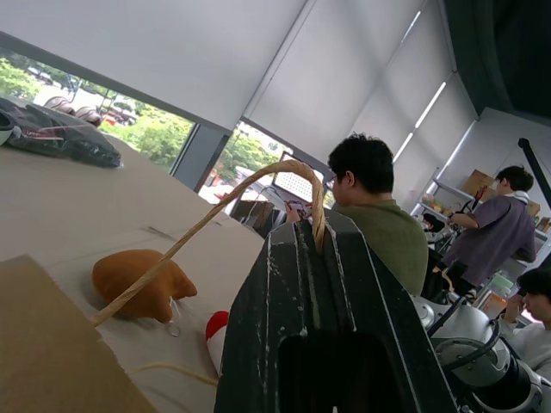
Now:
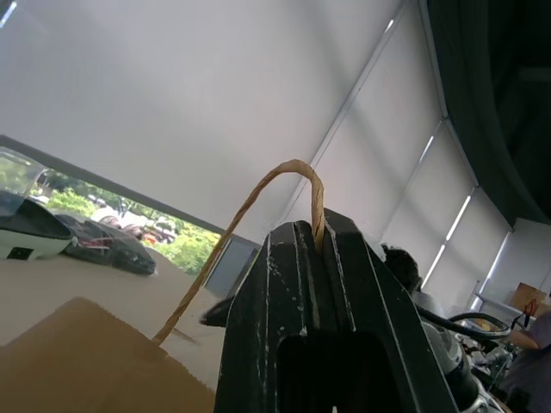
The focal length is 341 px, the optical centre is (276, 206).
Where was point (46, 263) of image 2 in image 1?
out of view
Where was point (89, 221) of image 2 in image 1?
[33, 106]
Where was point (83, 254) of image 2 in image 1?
[32, 146]
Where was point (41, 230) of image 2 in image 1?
out of view
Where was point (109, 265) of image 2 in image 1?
[66, 158]
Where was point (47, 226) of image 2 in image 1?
out of view
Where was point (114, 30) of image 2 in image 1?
out of view
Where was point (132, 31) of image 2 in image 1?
out of view
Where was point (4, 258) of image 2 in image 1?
out of view
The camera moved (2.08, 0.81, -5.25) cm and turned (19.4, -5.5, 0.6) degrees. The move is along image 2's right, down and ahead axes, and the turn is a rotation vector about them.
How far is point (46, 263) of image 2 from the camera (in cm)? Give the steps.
Match in image 1: out of view, so can't triangulate
Depth by eye ≈ 52.3 cm
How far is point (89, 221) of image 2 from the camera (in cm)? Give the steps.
Match in image 1: (33, 106)
Lens distortion: small
Without the rotation = (33, 106) rotated by (-19.4, 5.5, -0.6) degrees = (87, 229)
Disparity in y = 229 - 221 = 8 px, too small to triangulate
Depth by eye ≈ 65.7 cm
